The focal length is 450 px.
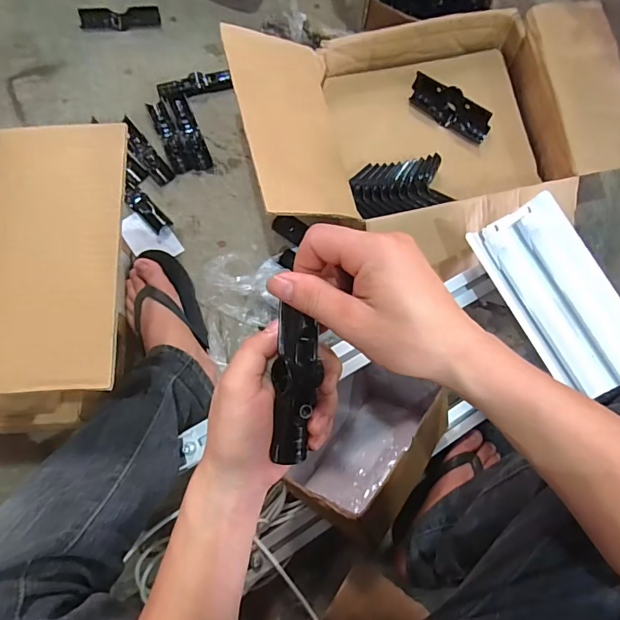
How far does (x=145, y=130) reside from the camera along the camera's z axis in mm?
786

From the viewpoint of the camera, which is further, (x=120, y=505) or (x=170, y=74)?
(x=170, y=74)

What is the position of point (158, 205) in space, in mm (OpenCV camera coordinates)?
(-241, -164, 762)

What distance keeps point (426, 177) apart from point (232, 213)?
317 millimetres

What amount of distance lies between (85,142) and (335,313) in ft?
1.129

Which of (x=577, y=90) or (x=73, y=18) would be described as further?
(x=73, y=18)

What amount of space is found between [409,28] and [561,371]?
555 mm

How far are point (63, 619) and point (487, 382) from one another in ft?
1.089

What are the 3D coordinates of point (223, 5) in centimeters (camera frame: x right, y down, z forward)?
(-14.8, -53.7, 86.3)

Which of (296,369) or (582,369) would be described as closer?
(296,369)

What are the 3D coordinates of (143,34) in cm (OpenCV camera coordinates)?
(-28.2, -46.9, 84.2)

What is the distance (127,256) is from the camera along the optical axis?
0.715m

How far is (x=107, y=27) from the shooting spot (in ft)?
2.762

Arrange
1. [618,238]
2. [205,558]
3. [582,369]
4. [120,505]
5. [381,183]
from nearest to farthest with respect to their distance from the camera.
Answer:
[205,558] → [120,505] → [582,369] → [381,183] → [618,238]

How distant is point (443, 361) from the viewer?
0.801 feet

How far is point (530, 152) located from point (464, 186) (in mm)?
126

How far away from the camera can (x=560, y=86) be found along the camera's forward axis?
642 millimetres

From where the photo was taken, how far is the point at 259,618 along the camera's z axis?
0.603m

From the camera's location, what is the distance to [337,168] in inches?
24.70

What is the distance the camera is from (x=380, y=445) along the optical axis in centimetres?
59.6

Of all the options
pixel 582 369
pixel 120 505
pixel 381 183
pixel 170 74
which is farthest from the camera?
pixel 170 74

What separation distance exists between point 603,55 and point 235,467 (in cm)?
78.6

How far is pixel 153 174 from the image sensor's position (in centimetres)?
77.0
